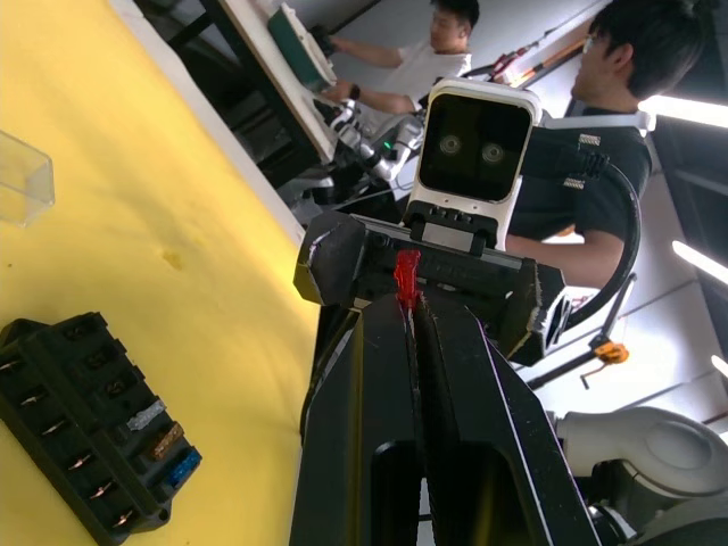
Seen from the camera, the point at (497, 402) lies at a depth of 0.063 meters.
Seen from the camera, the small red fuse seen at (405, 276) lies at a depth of 0.106 meters.
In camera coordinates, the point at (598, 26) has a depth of 0.929 meters.
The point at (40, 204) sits 0.214 meters from the camera.
